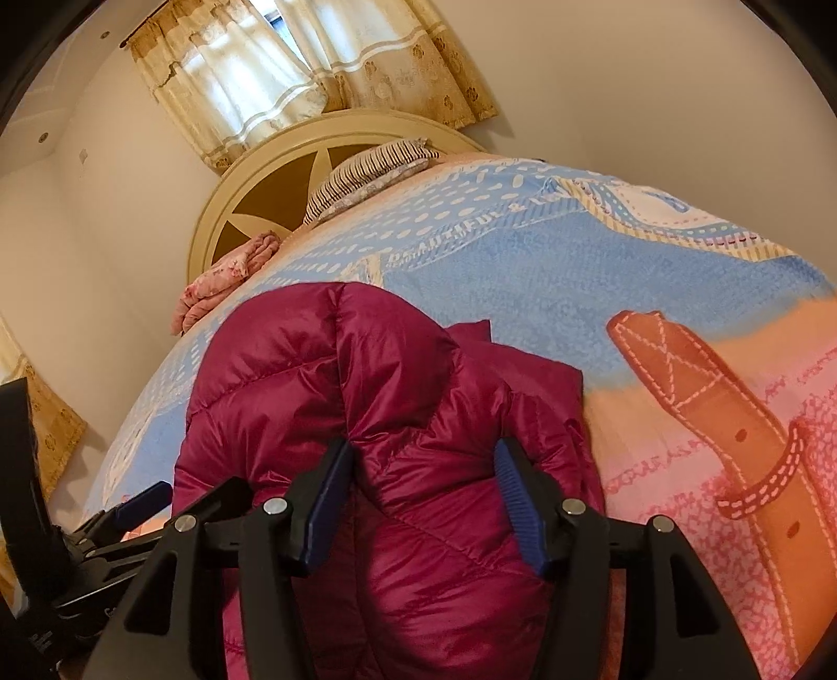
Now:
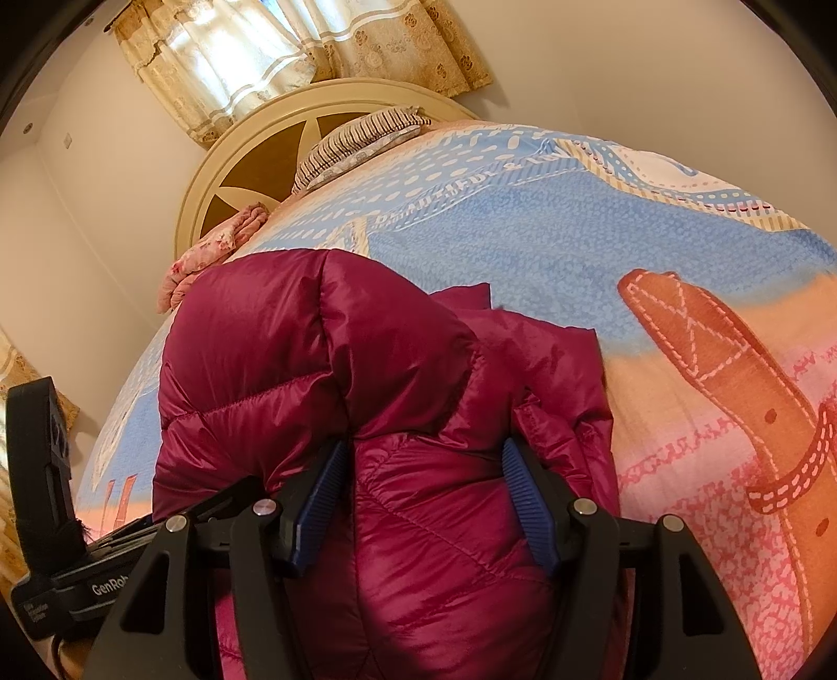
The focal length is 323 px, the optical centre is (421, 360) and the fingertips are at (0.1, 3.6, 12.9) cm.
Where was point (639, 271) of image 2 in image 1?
[626, 312]
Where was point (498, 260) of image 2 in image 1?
[503, 302]
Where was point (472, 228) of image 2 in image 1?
[480, 270]
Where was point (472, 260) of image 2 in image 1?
[480, 302]
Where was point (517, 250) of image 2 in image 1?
[520, 293]
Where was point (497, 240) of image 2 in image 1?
[502, 283]
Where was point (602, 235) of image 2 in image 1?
[596, 277]
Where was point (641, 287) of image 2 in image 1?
[627, 327]
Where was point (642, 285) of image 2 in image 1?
[628, 325]
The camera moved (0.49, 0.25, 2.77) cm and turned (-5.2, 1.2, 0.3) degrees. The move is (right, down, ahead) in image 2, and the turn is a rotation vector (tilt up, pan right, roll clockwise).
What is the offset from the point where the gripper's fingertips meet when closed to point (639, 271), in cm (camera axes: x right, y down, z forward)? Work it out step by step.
In image 1: (626, 312)
Lens distortion: too large to triangulate
Depth by eye ≈ 14.8 cm
Right of the camera ≈ 12.4 cm
Down from the camera ≈ -5.1 cm
Offset = (right, down, depth) - fingertips = (12.4, -5.1, 14.8) - (0.1, 3.6, 12.9) = (12.3, -8.7, 1.9) cm
Between the fingers? no
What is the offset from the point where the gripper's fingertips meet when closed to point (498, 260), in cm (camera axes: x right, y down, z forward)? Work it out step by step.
In image 1: (503, 302)
Lens distortion: too large to triangulate
Depth by eye ≈ 21.5 cm
Right of the camera ≈ 5.4 cm
Down from the camera ≈ -7.0 cm
Offset = (right, down, depth) - fingertips = (5.4, -7.0, 21.5) - (0.1, 3.6, 12.9) = (5.3, -10.6, 8.6) cm
Between the fingers? no
